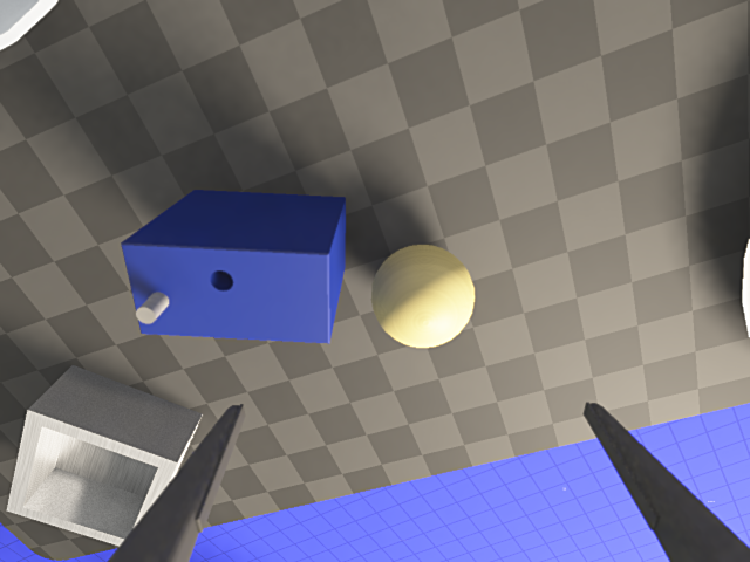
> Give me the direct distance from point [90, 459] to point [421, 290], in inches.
About 8.8 inches.
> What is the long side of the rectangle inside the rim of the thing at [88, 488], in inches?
About 2.6 inches.
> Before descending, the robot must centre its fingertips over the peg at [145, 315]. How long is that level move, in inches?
About 3.4 inches.
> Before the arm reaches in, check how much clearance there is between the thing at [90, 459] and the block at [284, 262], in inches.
About 3.6 inches.
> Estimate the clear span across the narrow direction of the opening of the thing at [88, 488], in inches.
About 2.2 inches.
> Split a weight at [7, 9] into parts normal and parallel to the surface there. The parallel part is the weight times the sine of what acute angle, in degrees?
About 49 degrees.
